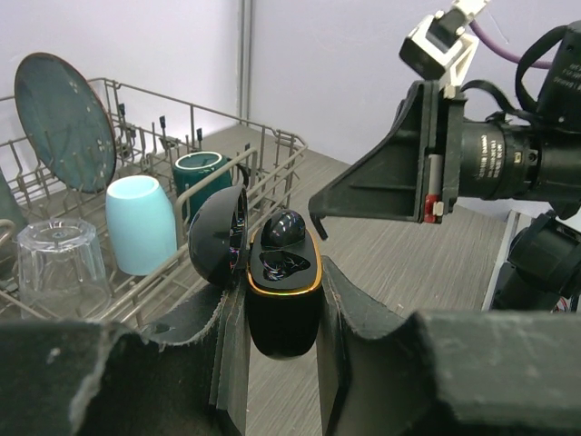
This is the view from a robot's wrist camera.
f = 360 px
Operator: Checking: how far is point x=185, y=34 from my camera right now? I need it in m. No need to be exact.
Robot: 0.78 m
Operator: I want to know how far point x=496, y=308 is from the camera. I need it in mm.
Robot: 499 mm
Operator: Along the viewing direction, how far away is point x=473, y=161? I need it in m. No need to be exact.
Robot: 0.24 m
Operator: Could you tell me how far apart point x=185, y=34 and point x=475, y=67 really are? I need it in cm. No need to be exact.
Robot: 60 cm
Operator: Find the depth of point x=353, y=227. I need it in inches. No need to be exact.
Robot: 25 in
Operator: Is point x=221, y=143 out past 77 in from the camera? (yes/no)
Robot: no
